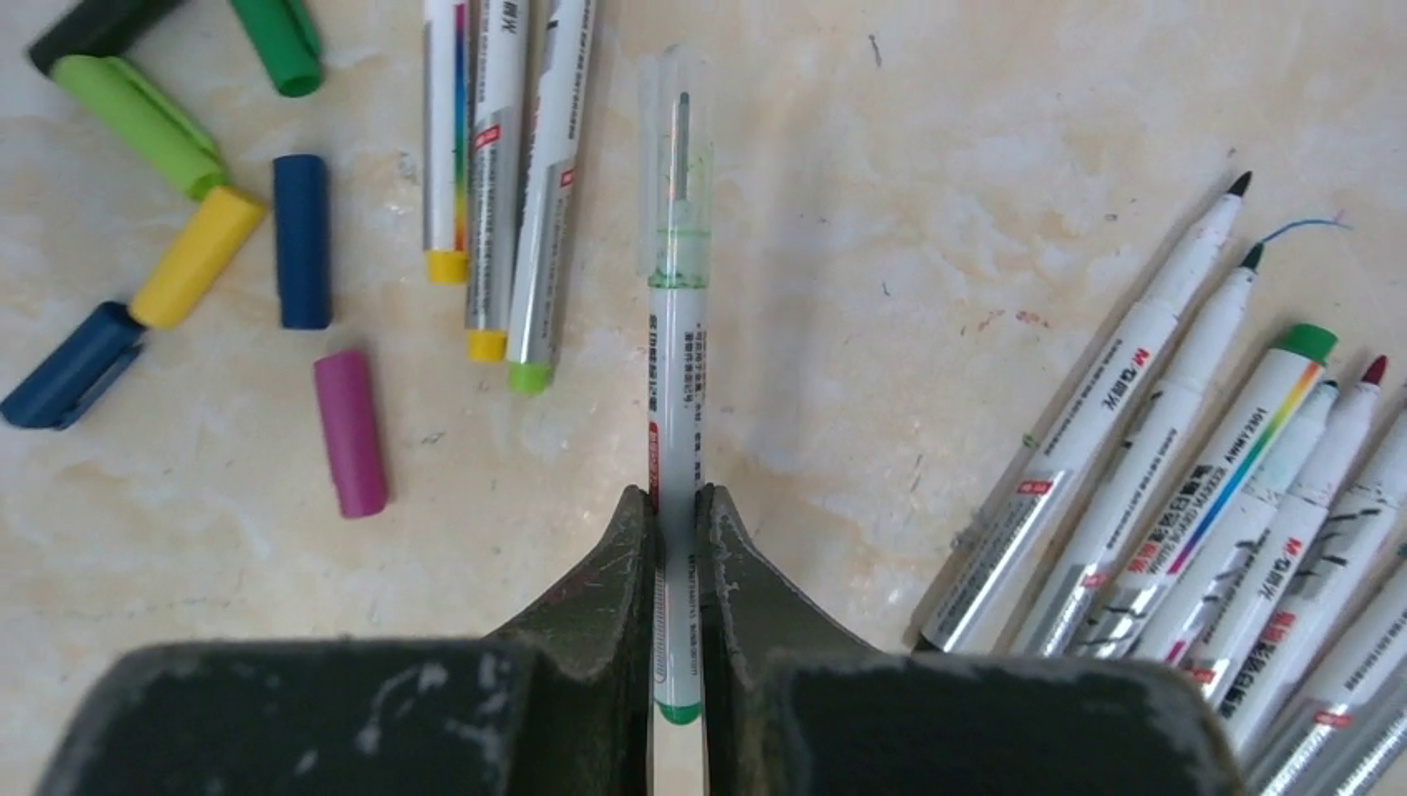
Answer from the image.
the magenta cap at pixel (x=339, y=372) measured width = 0.5 inches.
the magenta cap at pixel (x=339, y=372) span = 1.6 inches.
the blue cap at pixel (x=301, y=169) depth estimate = 6.7 inches.
